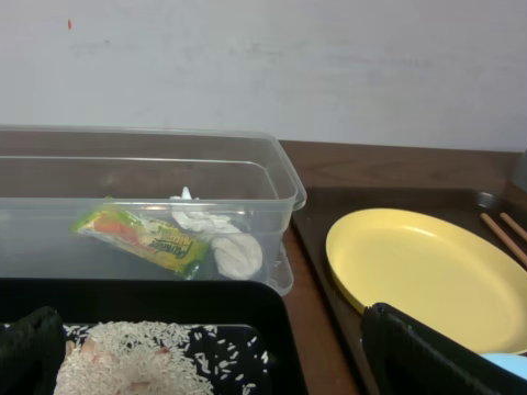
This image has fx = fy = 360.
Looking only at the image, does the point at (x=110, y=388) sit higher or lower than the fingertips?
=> The point at (x=110, y=388) is lower in the image.
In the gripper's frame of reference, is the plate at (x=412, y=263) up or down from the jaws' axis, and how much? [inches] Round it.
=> Move the gripper 6 inches down.
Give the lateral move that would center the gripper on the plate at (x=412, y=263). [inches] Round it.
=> Probably 8 inches to the right.
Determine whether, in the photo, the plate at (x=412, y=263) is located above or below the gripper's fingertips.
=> In the photo, the plate at (x=412, y=263) is above the gripper's fingertips.
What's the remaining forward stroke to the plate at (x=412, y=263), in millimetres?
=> 220 millimetres in the pointing direction.
